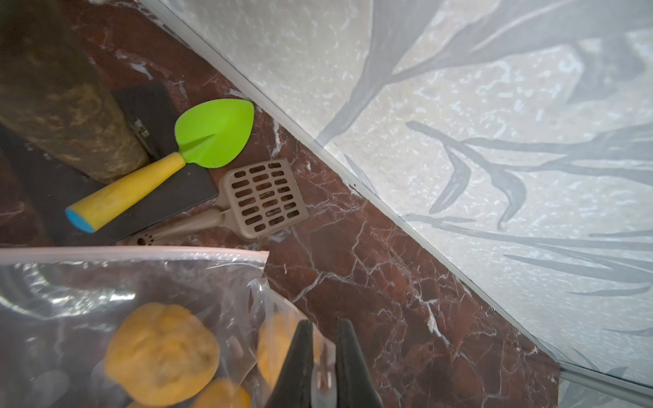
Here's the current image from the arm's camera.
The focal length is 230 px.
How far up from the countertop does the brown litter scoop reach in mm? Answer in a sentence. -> Its top is 26 millimetres up.
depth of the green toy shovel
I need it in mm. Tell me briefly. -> Roughly 276 millimetres.
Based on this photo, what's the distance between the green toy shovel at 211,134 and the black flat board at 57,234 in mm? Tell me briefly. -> Best guess: 165 millimetres.
